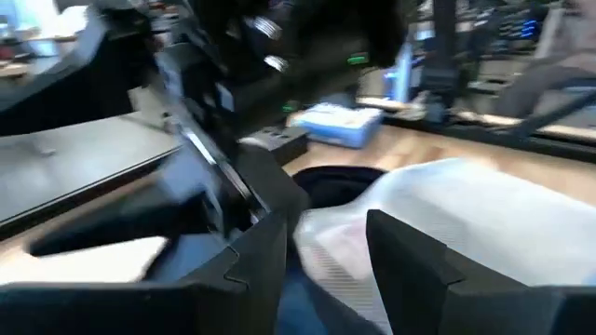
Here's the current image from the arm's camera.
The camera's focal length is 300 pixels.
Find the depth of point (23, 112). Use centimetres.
14.3 centimetres.
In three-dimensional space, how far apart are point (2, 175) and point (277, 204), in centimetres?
304.1 centimetres.
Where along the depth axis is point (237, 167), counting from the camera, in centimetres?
14.1 centimetres.
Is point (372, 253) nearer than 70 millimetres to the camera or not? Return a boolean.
False
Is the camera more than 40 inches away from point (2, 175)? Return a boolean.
True
